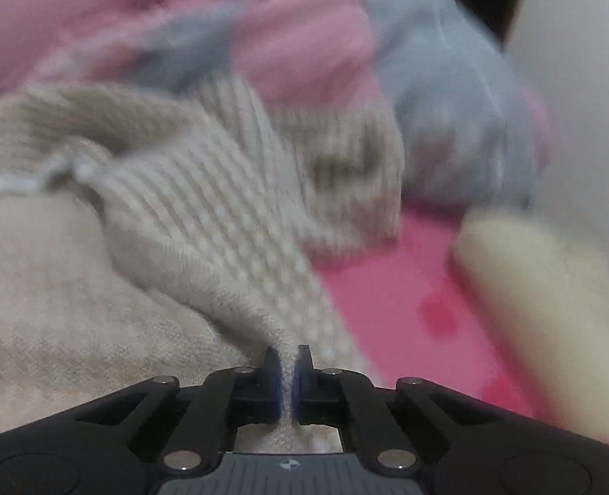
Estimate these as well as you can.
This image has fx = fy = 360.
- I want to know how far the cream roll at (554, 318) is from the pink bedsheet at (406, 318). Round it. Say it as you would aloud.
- Twelve centimetres.
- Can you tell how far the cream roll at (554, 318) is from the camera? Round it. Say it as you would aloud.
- Twenty-three centimetres.
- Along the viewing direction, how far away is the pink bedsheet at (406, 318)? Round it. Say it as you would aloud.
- Twenty-four centimetres.
